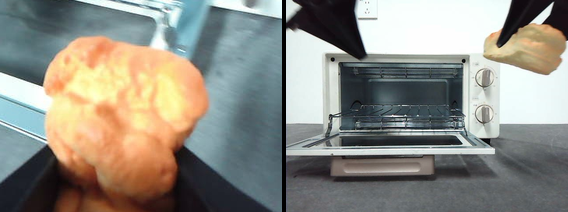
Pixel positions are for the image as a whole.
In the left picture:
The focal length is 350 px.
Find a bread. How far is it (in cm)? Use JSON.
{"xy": [126, 99], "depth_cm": 10.6}
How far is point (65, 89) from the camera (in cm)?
11.3
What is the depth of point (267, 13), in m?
0.278
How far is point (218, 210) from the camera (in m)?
0.076
